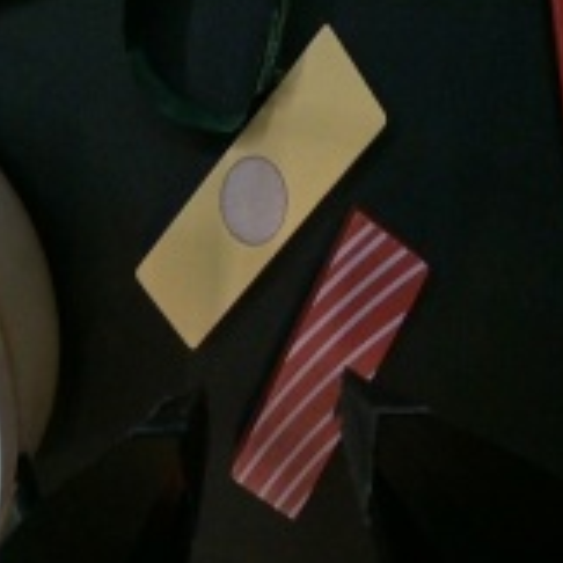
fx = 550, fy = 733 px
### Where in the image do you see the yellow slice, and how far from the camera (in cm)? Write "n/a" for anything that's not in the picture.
(262, 185), 16.0 cm

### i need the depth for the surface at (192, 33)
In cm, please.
15.9 cm

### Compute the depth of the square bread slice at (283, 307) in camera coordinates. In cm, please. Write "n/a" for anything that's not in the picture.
n/a

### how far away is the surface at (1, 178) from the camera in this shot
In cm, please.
16.3 cm

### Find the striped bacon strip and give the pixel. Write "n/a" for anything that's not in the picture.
(328, 359)

